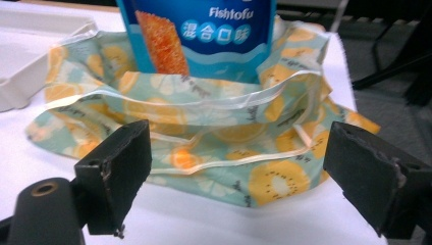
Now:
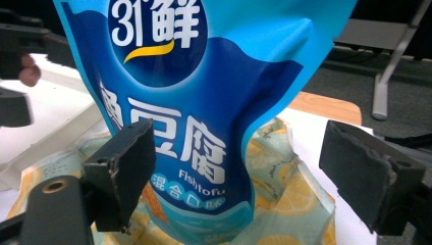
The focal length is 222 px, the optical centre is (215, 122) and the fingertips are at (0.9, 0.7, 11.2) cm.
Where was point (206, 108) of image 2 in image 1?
out of view
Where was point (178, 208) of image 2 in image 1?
[206, 55]
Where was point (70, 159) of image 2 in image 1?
[89, 43]
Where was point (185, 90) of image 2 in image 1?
out of view
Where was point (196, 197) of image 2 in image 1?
[227, 28]
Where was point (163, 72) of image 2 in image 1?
out of view
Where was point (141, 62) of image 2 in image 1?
out of view
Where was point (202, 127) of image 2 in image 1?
out of view
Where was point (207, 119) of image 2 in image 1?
out of view
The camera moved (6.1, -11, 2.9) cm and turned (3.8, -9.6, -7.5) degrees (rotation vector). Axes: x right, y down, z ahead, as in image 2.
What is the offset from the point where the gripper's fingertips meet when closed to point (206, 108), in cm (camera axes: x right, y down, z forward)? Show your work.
In image 1: out of view, so can't triangulate
Depth ≈ 11.7 cm
Right of the camera = (x - centre x) · depth / focal length = (206 - 215) · 11.7 / 222 = -0.5 cm
Down from the camera = (y - centre y) · depth / focal length = (108 - 122) · 11.7 / 222 = -0.7 cm
Offset = (right, down, depth) - fingertips = (-0.5, -0.7, 11.7) - (0.9, 0.7, 11.2) = (-1.4, -1.4, 0.5) cm
Would closing now pinch that exact spot? maybe
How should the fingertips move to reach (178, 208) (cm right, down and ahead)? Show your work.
In image 1: (206, 55)
Lens distortion: small
Corrected for the turn = (206, 55) rotated by (-3.8, 9.6, 7.5) degrees = (251, 72)
Disparity in y = 72 - 208 = -136 px
Pixels from centre = 72 - 122 = -50 px
Depth = (focal length · move down - pixels from centre · move ahead) / disparity = (222 · (-11) - (-50) · 2.9) / (-136) = (-2442 - (-145)) / (-136) = -2297 / (-136) = 16.9 cm
Right of the camera = (x - centre x) · depth / focal length = (178 - 215) · 16.9 / 222 = -2.8 cm
Down from the camera = (y - centre y) · depth / focal length = (208 - 122) · 16.9 / 222 = 6.5 cm
Offset = (right, down, depth) - fingertips = (-2.8, 6.5, 16.9) - (0.9, 0.7, 11.2) = (-3.7, 5.8, 5.7) cm
Would closing now pinch that exact spot? no
